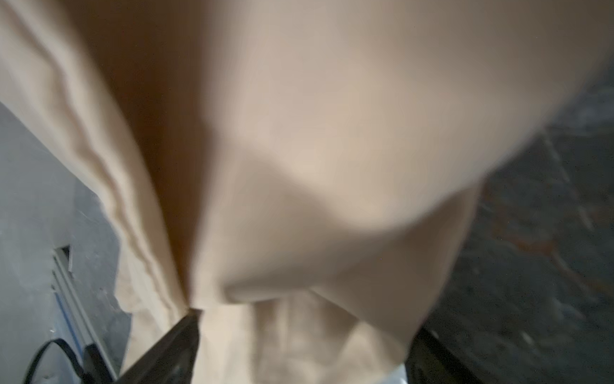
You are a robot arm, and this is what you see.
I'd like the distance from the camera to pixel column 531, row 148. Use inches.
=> 3.0
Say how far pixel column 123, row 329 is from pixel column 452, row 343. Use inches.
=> 12.3
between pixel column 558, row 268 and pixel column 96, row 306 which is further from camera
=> pixel column 96, row 306
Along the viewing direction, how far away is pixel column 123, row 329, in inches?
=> 10.0
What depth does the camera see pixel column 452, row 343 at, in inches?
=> 3.5
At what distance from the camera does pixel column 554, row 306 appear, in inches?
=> 2.9
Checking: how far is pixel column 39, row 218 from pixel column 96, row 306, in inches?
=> 8.5
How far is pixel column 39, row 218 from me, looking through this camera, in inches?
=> 15.1
